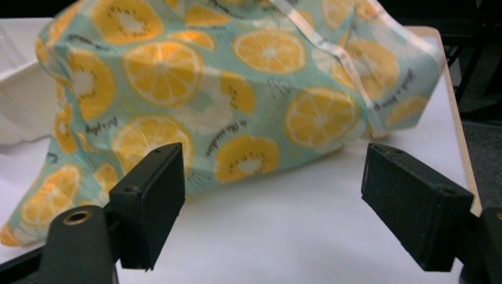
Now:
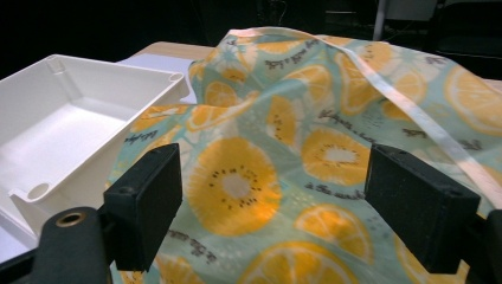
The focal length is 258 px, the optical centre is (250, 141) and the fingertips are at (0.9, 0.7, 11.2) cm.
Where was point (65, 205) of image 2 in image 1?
[10, 105]
